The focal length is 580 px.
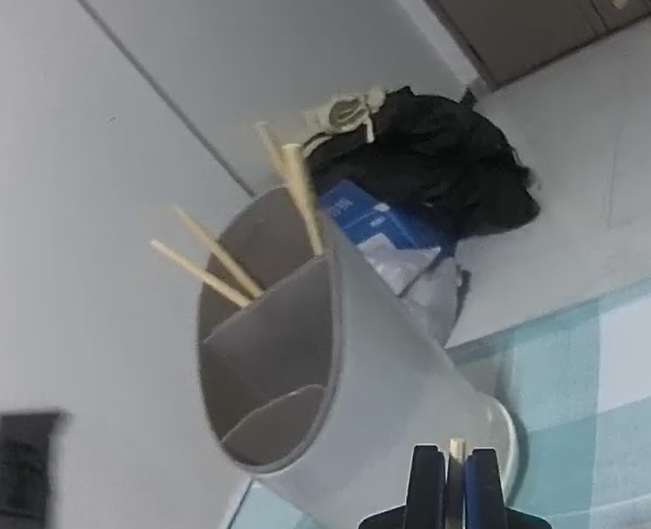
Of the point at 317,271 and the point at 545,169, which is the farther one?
the point at 545,169

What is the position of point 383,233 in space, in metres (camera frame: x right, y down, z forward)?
(0.140, -0.075, 1.425)

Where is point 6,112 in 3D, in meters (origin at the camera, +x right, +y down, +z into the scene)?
(-0.717, -0.337, 1.121)

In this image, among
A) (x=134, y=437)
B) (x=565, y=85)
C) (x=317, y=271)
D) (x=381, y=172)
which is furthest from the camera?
(x=565, y=85)

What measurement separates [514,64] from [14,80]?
2070 mm

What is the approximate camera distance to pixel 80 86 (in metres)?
1.263

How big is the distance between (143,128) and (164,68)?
204mm

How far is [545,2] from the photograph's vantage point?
7.171 ft

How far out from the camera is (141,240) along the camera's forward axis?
4.154ft

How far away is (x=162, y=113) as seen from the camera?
140.7cm

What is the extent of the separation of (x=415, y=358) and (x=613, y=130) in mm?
1453

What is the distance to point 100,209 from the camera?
1221mm

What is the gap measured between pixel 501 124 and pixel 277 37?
90.2 cm

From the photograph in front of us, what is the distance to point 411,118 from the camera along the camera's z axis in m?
1.350

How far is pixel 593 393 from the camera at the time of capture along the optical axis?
0.274 m

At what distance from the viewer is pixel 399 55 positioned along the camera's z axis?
225.6cm

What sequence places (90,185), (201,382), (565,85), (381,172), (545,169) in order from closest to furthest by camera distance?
(201,382) → (90,185) → (381,172) → (545,169) → (565,85)

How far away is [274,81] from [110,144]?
24.11 inches

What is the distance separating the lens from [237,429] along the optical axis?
27.3cm

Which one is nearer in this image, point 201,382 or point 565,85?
point 201,382

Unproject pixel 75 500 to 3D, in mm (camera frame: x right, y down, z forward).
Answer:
(-500, 426, 984)

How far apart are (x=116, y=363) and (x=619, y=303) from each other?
3.417 feet
